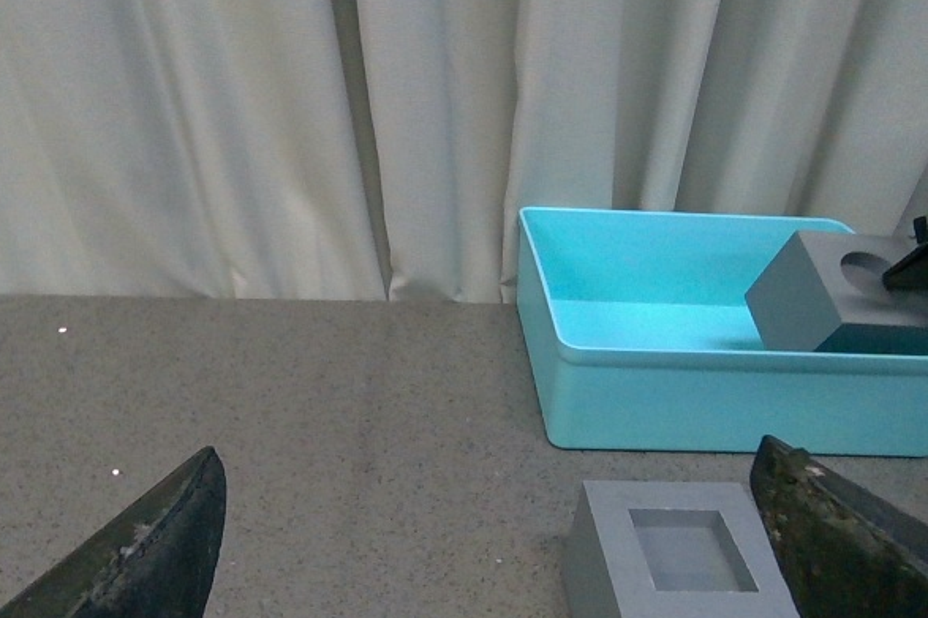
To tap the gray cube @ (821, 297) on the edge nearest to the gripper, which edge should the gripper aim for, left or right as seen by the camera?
Left
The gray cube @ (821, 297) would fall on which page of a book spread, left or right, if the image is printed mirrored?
Left
